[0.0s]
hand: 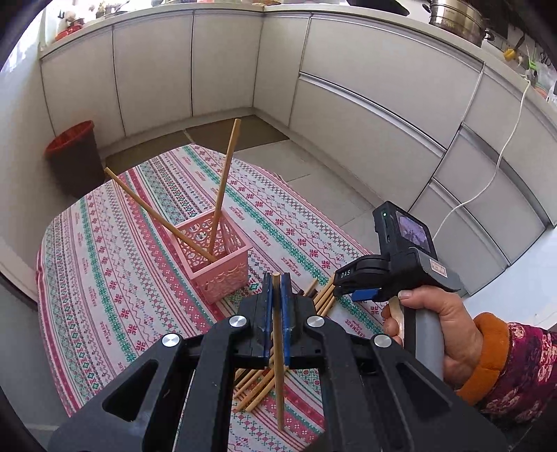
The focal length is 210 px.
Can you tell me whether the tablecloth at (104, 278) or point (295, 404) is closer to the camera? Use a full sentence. When the tablecloth at (104, 278) and point (295, 404) are compared by distance to the camera, the closer is point (295, 404).
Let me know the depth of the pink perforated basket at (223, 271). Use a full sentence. In this image, the depth of the pink perforated basket at (223, 271) is roughly 0.234 m.
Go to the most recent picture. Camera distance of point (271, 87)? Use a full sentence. Looking through the camera, point (271, 87) is about 1.005 m away.
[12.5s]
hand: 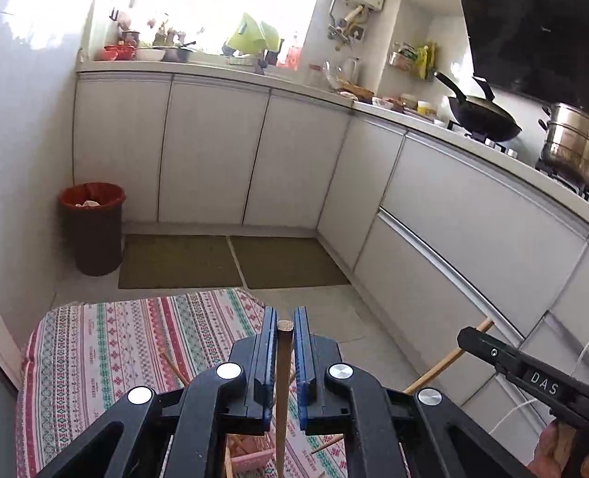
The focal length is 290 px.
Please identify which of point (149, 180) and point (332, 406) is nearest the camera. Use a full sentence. In this photo, of point (149, 180) and point (332, 406), the one closer to the camera is point (332, 406).
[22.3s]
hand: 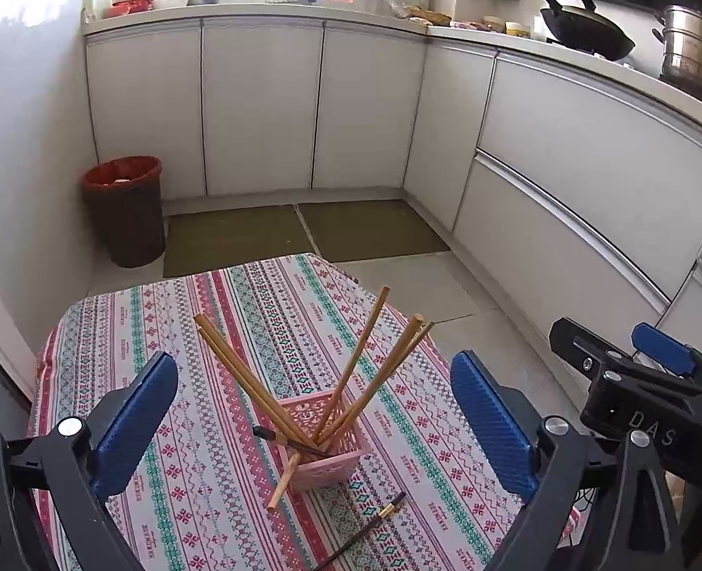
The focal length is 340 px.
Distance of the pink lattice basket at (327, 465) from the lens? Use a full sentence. From the lens, the pink lattice basket at (327, 465) is about 0.274 m away.
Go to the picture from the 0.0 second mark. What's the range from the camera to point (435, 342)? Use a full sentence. Seen from the camera, point (435, 342) lies at a depth of 0.117 m.
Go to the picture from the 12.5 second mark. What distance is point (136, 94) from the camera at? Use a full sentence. The camera sees point (136, 94) at a depth of 0.854 m.
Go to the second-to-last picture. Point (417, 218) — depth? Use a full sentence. Relative to the camera, point (417, 218) sits at a depth of 0.897 m.
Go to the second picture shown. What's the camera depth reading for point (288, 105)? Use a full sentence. The distance from the camera to point (288, 105) is 1.106 m.
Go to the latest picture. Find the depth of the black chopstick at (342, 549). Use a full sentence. The distance between the lens and the black chopstick at (342, 549) is 0.277 m.
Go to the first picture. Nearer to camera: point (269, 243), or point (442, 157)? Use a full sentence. Of point (269, 243) and point (442, 157), the shallower in depth is point (269, 243).
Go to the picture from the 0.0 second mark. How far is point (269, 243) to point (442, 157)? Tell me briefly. Straight-line distance, point (269, 243) to point (442, 157): 0.589 m.
